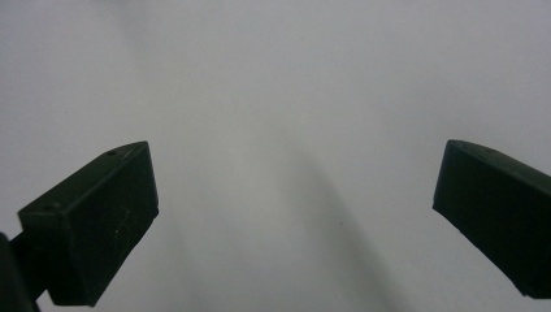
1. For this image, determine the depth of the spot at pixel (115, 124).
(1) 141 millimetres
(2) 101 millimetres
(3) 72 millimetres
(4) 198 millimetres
4
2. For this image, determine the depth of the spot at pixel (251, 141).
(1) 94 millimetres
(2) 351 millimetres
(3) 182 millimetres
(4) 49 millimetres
3
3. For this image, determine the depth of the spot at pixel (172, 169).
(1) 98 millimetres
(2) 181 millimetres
2
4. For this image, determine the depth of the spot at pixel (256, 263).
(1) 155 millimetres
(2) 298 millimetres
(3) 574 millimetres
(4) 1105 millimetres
1
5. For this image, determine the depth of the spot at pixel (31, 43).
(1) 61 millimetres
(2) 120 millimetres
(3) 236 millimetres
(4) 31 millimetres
3
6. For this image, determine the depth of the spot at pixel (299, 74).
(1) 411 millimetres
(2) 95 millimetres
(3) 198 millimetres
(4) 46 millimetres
3
